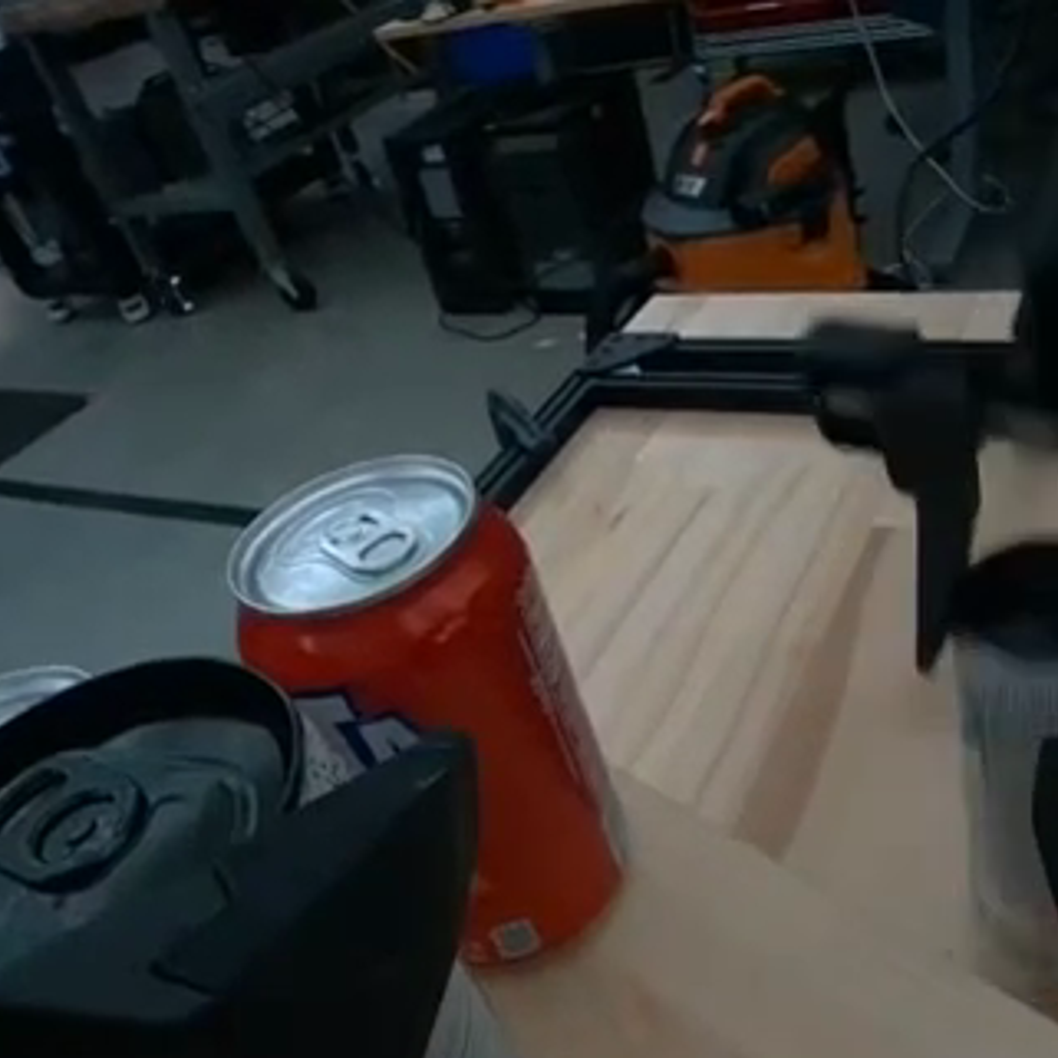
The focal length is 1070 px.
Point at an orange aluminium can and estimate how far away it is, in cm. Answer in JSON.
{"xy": [393, 621], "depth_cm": 21.0}
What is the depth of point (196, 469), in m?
2.708
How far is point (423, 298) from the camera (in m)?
3.291
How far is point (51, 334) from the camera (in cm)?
375.4
